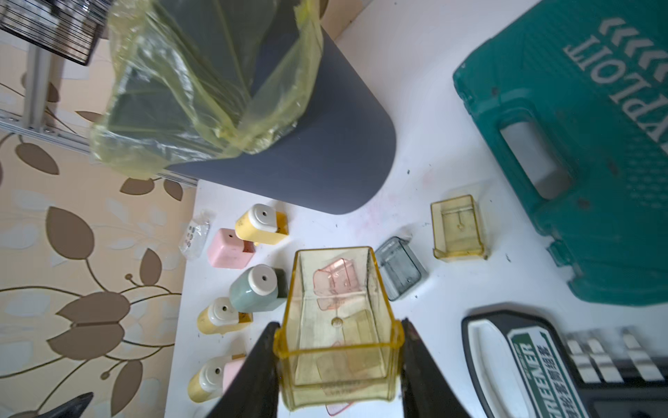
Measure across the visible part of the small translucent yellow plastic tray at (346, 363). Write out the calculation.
Physical span ≈ 4.8 cm
Edge pixels: (276, 332), (397, 320)
Span in pixels = √((397 - 276)² + (332 - 320)²) = 122 px
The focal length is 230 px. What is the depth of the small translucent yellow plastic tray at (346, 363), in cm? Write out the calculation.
Distance from the camera = focal length · physical span / span in pixels = 230 · 4.8 / 122 = 9.0 cm
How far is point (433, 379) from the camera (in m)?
0.07
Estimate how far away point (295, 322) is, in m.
0.10
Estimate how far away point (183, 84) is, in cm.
15.0
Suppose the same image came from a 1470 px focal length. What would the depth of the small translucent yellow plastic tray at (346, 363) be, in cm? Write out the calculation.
Distance from the camera = focal length · physical span / span in pixels = 1470 · 4.8 / 122 = 57.8 cm
